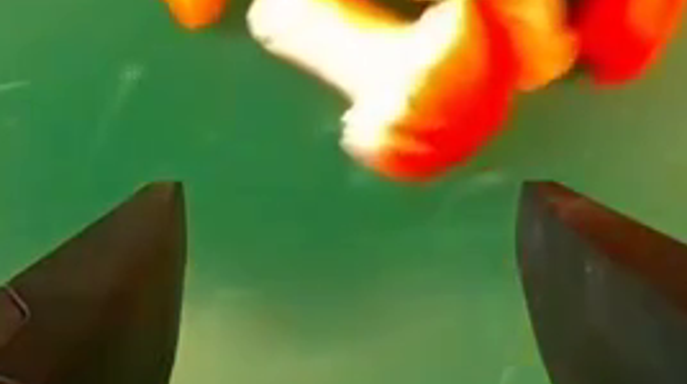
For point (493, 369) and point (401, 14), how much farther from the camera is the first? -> 0.9 in
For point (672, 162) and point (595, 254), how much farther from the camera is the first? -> 2.7 in
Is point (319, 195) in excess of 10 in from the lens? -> no
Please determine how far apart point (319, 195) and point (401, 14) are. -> 1.4 in
